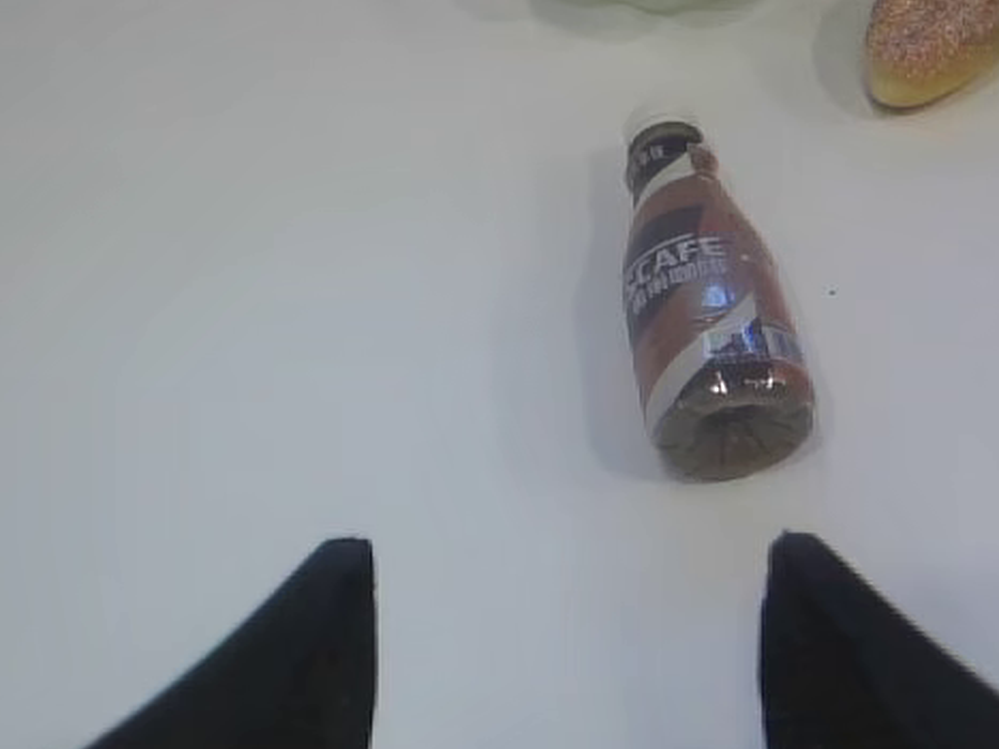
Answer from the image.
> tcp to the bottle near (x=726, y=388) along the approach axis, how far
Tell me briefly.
Looks like 8 in.
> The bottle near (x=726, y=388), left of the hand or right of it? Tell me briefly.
Right, as far as I can tell.
